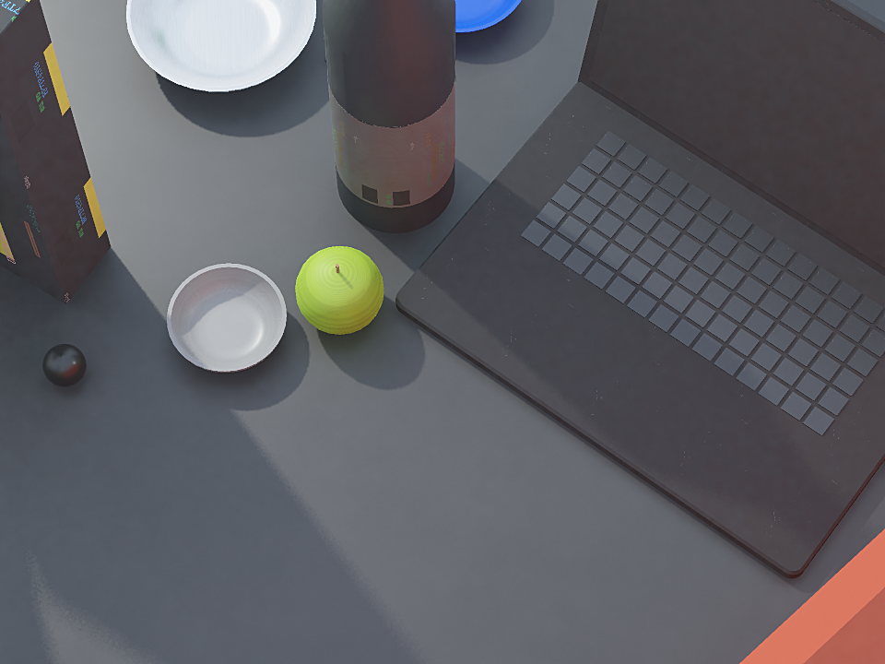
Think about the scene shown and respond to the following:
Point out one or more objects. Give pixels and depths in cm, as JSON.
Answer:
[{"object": "laptop", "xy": [696, 262], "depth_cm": 166.1}, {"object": "bowl", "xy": [226, 317], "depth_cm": 165.3}]

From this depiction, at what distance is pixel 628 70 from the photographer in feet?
5.524

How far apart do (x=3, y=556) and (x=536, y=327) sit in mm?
409

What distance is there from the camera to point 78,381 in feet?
5.325

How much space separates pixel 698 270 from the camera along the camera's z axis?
5.445 feet

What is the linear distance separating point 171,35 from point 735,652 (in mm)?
638

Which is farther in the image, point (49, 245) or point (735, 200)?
point (735, 200)

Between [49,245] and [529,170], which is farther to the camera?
[529,170]

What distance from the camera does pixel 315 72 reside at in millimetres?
1746

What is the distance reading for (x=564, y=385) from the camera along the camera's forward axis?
1621 millimetres

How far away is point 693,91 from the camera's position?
1.654 meters

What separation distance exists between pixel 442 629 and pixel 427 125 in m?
0.344

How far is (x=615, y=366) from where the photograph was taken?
5.338 ft

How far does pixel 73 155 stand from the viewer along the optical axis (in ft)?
5.058

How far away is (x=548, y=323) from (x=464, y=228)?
98 millimetres

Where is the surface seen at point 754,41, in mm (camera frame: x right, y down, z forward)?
(216, -202, 1579)

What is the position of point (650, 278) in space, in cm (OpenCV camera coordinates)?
(15.1, -3.8, 165.6)
